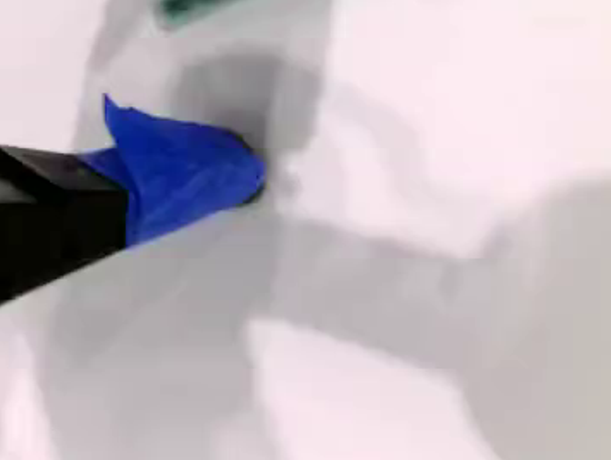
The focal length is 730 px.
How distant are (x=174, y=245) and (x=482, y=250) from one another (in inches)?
2.39

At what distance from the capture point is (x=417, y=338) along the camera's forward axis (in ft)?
0.357

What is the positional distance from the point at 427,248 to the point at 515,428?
0.093ft

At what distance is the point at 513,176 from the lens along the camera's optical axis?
0.326 feet

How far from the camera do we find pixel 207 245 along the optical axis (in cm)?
13.3

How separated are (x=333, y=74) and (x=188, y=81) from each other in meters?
0.033

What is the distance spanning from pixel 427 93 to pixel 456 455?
0.184ft

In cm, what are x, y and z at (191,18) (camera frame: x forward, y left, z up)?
(13.4, 2.1, 4.3)

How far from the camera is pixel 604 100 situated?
0.092 metres

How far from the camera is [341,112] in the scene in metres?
0.115

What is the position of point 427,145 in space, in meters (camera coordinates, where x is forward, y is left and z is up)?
(0.106, -0.018, 0.014)

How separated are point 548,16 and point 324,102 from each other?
37 millimetres

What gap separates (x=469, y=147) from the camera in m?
0.103

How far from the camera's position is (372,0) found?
0.111 meters

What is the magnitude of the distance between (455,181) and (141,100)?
0.225 ft

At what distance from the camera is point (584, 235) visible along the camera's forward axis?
0.095 metres

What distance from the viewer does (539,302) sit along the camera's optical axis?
0.323ft

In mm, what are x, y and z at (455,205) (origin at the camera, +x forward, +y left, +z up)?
(104, -21, 4)
